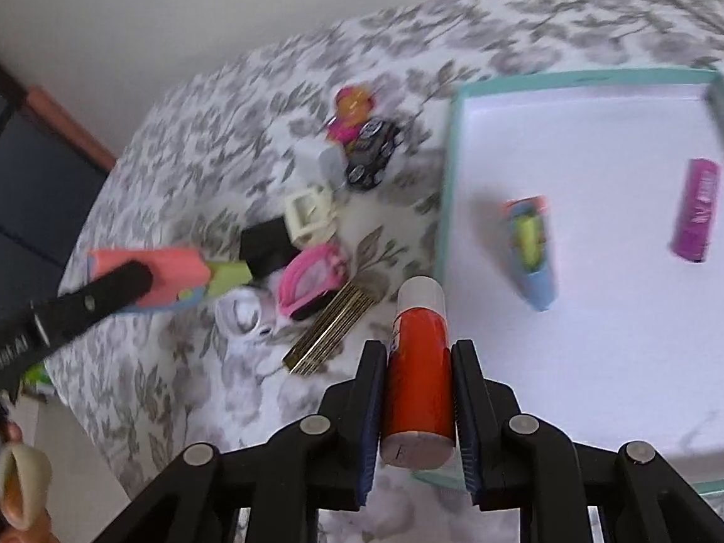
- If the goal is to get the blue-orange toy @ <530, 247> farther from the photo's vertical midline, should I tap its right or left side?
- left
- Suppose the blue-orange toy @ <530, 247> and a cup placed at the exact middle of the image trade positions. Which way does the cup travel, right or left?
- right
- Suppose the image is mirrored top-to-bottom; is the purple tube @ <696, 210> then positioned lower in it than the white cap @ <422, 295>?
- yes
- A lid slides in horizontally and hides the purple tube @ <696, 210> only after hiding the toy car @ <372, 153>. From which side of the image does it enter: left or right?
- left
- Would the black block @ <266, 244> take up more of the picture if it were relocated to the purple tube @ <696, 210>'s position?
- yes
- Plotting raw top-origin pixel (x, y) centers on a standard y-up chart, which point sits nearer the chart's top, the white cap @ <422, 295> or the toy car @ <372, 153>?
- the white cap
